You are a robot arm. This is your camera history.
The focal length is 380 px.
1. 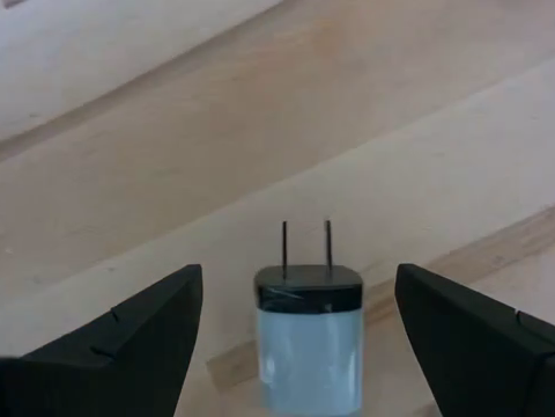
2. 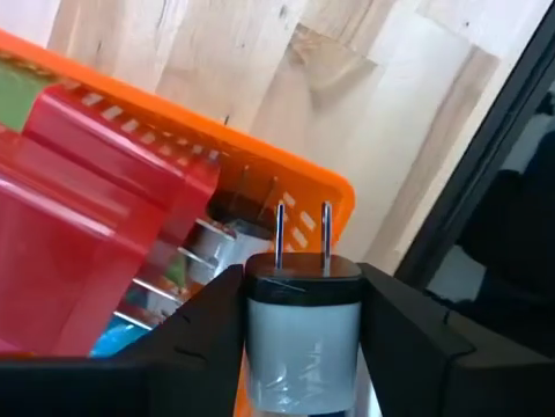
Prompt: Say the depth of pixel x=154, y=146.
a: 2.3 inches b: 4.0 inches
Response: b

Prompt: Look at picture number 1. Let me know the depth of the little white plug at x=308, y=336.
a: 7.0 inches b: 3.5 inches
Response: b

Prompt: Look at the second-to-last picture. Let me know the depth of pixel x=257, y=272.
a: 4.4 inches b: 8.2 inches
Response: a

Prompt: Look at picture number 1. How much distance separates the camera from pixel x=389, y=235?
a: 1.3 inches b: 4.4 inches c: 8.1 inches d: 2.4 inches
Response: b

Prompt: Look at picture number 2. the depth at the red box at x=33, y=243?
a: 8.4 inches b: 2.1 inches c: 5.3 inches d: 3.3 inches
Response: d

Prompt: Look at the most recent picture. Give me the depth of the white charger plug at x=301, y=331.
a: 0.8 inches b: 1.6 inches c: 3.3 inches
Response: c

